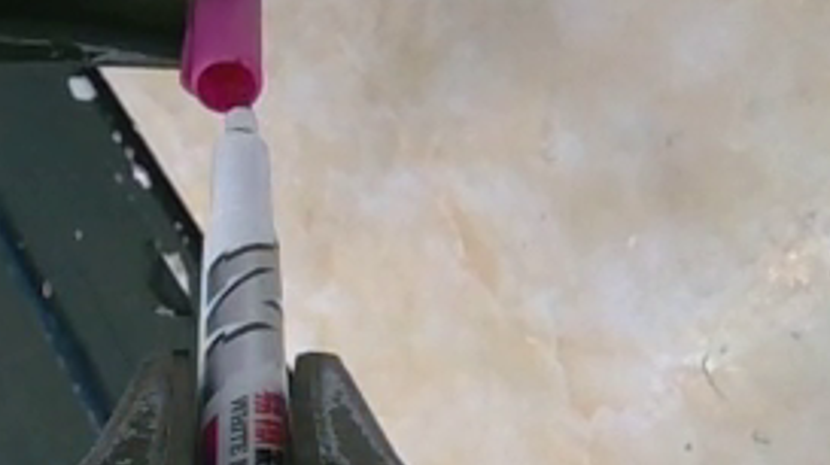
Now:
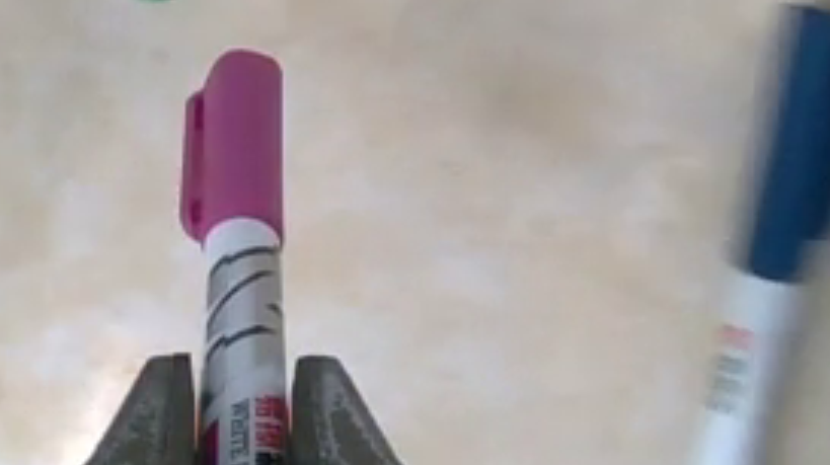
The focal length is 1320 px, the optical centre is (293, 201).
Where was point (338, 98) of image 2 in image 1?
[787, 44]
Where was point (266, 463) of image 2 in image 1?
on the gripper
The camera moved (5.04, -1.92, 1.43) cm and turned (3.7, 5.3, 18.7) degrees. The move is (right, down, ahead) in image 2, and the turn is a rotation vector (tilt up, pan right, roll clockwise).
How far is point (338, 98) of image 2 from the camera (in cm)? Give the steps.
In image 1: (787, 44)
Lens distortion: small
With the camera's turn undone = (787, 44) rotated by (-3.7, -5.3, -18.7) degrees = (591, 7)
Disparity in x = 591 − 338 = 253 px
Pixels from centre = 591 − 293 = 298 px
Depth = (focal length × move right − pixels from centre × move ahead) ÷ disparity = (1320 × 5.04 − 298 × 1.43) ÷ 253 = (6652.8 − 426.14) ÷ 253 = 6226.66 ÷ 253 = 24.6 cm
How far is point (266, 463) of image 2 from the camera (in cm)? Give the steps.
In image 1: it moves with the camera, so can't triangulate
Estimated depth ≈ 11.3 cm
